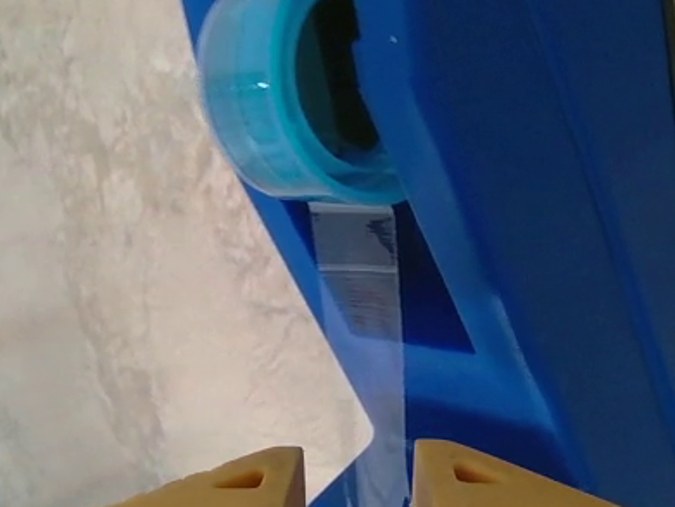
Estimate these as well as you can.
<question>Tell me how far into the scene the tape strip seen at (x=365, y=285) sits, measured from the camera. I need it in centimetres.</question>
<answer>approximately 11.5 cm</answer>
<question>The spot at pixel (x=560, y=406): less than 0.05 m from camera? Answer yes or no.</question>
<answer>no</answer>
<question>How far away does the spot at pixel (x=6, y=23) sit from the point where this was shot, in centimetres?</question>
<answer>approximately 38.2 cm</answer>
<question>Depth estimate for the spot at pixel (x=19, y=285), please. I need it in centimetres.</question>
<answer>approximately 49.3 cm</answer>
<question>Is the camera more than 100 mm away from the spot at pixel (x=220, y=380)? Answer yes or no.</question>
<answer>yes</answer>
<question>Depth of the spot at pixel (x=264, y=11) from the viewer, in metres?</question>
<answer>approximately 0.087 m</answer>
